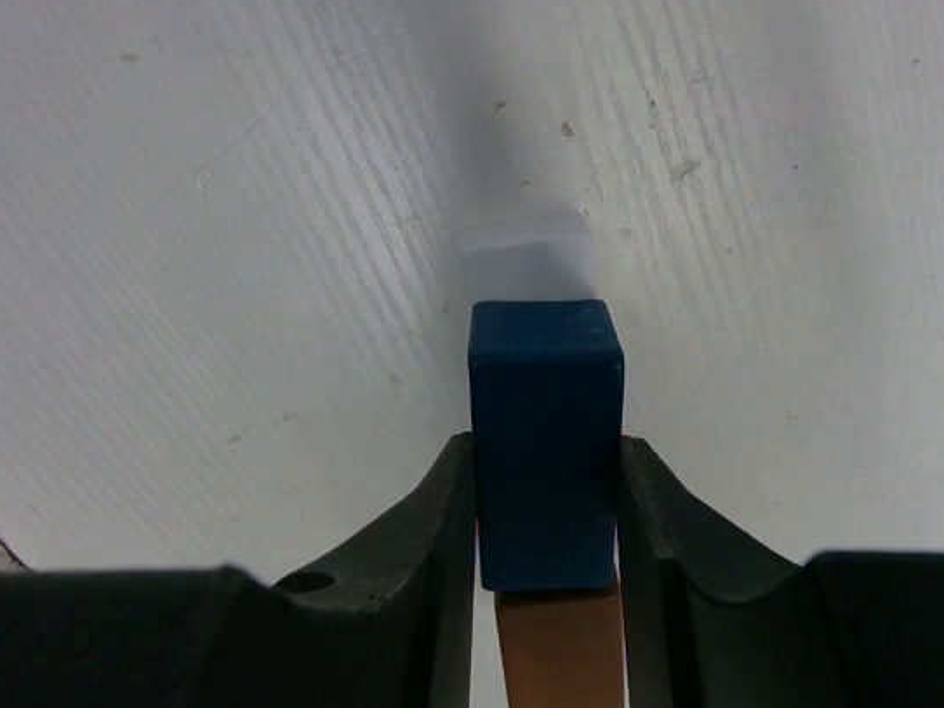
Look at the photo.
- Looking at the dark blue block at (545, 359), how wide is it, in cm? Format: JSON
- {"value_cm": 2.9}
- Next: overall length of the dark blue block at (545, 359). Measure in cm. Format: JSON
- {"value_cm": 6.3}
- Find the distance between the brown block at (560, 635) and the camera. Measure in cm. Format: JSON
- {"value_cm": 15.4}
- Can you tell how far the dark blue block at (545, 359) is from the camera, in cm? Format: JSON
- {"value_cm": 12.9}
